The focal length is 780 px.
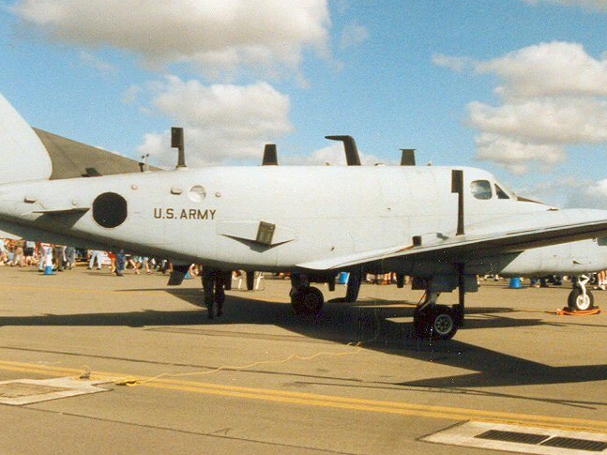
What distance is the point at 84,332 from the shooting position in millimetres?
15187

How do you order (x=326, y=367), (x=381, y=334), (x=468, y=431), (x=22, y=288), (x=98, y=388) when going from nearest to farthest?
(x=468, y=431), (x=98, y=388), (x=326, y=367), (x=381, y=334), (x=22, y=288)

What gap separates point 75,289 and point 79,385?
19.0m

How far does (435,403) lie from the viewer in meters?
8.49

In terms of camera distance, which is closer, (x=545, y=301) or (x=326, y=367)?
(x=326, y=367)

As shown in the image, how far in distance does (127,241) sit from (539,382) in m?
8.21

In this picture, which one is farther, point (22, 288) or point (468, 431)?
point (22, 288)

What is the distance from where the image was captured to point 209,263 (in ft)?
50.0

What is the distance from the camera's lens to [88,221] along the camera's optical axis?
14473 millimetres

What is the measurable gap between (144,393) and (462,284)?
6840mm

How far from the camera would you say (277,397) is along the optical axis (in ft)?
29.3

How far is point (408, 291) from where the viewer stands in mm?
27913

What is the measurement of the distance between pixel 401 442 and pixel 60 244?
10021 millimetres

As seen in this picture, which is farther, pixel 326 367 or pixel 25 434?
pixel 326 367

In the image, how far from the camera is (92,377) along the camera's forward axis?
10301mm

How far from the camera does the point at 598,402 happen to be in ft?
27.9

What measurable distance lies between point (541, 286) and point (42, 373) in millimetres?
23756

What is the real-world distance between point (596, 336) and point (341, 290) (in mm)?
16104

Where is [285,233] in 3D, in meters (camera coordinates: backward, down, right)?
(-15.28, 0.11, -0.34)

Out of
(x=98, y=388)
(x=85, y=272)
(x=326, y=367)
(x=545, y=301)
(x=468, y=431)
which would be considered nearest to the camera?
(x=468, y=431)

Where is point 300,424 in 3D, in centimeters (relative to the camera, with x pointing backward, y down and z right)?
(-758, 191, -2)

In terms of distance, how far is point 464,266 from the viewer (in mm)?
13971

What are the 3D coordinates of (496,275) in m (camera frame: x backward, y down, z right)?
(-14.91, 0.92, 3.72)
